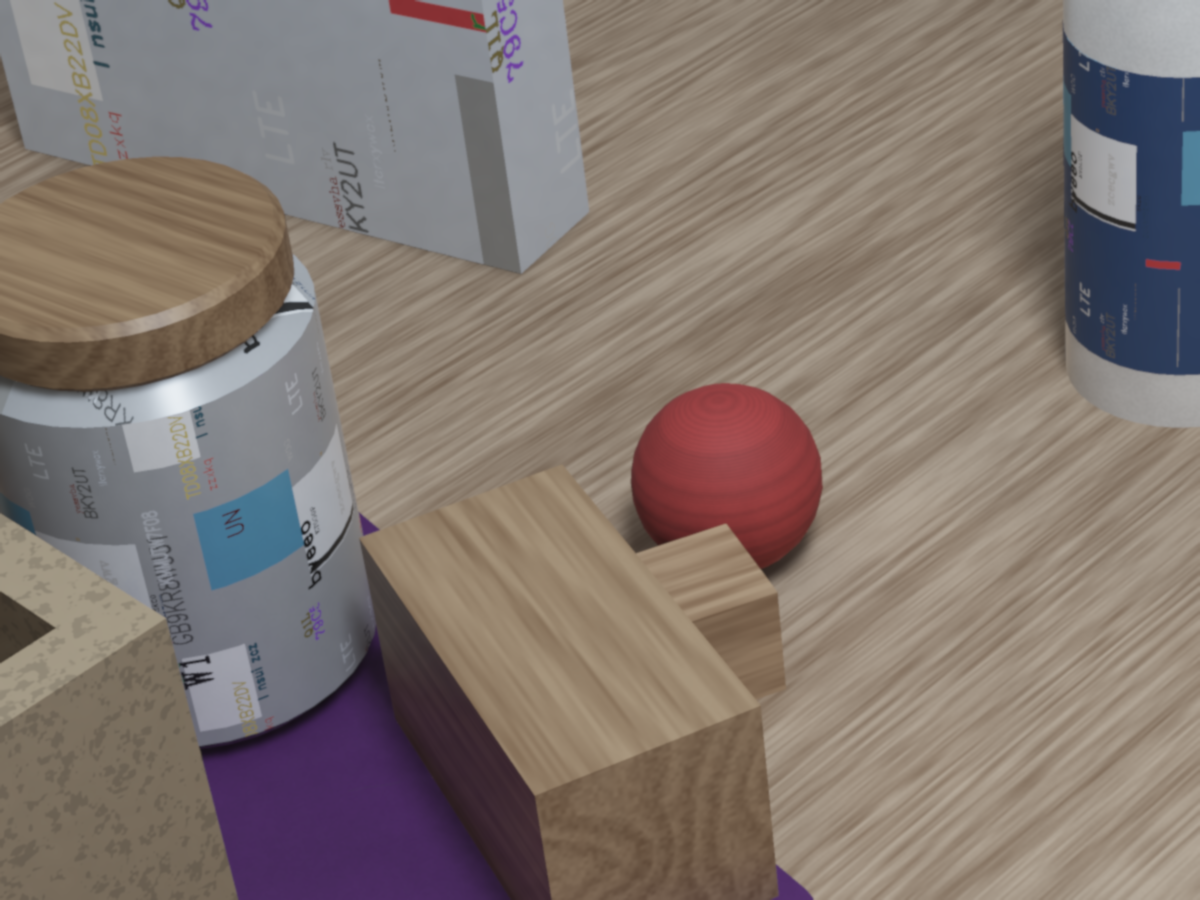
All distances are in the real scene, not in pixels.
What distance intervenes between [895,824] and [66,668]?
0.193m

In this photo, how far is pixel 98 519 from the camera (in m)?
0.547

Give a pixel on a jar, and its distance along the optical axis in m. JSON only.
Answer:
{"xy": [185, 427], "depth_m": 0.537}

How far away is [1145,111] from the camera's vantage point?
0.600 metres

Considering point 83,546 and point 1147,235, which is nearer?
point 83,546

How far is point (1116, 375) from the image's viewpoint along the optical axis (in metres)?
0.646

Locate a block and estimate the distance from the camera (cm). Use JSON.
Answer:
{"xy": [570, 702], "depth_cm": 51.4}

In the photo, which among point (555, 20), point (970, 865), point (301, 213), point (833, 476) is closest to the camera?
point (970, 865)

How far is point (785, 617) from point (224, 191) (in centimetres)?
15.4

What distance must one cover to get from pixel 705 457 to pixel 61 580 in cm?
18.6

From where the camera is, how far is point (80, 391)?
535 millimetres

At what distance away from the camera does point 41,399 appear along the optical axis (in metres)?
0.537

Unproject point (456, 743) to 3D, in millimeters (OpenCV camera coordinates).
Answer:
(-28, 58, 542)

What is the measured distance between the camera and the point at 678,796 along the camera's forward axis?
511 millimetres

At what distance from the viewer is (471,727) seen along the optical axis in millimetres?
524

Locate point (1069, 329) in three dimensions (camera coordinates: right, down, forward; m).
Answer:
(0.112, -0.029, 0.657)

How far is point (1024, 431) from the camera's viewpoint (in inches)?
25.66

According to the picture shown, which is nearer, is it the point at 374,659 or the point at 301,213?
the point at 374,659

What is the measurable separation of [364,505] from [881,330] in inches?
5.48
